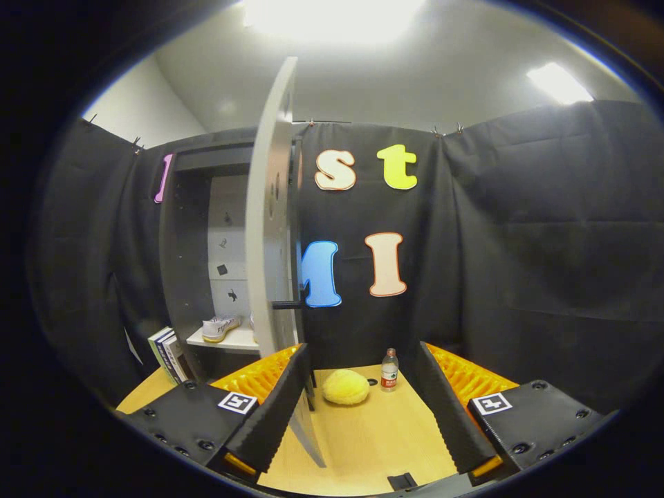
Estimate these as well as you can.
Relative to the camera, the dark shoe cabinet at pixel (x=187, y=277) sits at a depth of 62.3 cm.
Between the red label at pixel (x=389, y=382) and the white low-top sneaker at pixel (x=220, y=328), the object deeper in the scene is the red label.
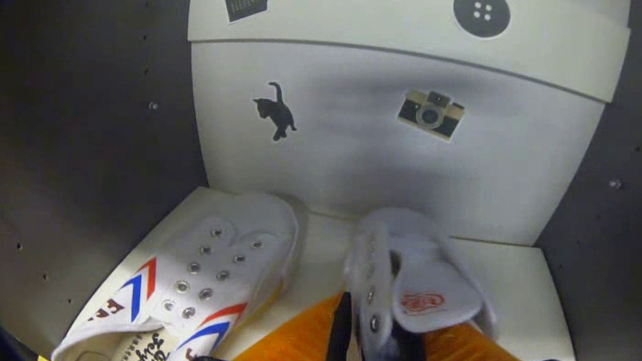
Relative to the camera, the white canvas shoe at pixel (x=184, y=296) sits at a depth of 14.6 cm.
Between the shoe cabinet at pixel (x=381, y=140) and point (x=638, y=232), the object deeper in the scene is the shoe cabinet at pixel (x=381, y=140).
